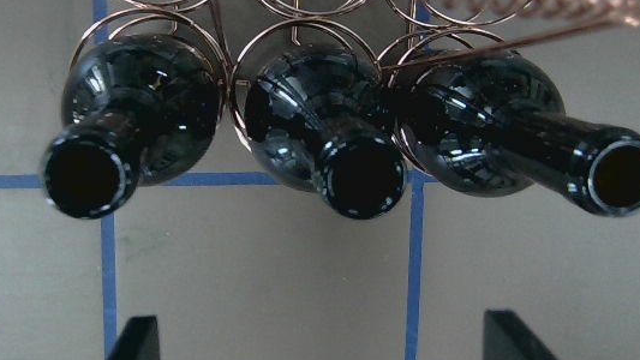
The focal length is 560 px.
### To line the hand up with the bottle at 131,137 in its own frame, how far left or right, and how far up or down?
Left: 57 millimeters, up: 51 millimeters

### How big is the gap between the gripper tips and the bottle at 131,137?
About 79 millimeters

